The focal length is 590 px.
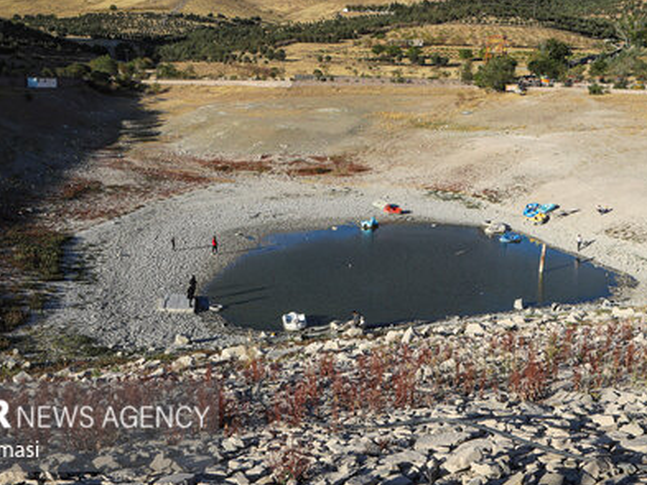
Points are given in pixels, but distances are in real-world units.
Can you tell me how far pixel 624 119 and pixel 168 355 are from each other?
50480 millimetres

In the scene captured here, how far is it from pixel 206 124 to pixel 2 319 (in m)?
45.3

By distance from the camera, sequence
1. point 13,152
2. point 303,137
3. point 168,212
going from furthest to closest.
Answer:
point 303,137 → point 13,152 → point 168,212

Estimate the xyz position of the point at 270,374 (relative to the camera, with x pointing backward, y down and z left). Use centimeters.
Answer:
(-1527, 334, 131)

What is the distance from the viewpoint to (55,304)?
22.9m

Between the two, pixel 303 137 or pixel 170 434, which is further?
pixel 303 137

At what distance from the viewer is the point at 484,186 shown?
4125 centimetres

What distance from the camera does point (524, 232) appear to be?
32.8 meters

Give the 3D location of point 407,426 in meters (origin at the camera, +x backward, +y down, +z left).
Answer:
(-11.34, 3.52, -1.62)

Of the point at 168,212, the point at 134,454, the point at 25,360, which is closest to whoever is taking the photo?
the point at 134,454

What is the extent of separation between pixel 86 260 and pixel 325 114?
42171mm

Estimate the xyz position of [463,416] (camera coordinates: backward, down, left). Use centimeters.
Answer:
(-1149, 340, -274)

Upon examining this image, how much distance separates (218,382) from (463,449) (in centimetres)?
692

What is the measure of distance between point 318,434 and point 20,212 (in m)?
29.4

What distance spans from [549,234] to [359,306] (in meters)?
13.9

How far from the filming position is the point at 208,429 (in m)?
12.0

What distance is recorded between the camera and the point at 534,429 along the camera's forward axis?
1034cm

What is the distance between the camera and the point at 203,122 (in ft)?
212

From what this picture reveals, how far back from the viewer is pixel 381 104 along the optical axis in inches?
2792

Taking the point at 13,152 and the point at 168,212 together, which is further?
the point at 13,152

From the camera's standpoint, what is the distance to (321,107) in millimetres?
69669

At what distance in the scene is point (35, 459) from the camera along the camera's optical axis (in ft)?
35.3

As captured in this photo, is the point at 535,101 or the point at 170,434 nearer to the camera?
the point at 170,434
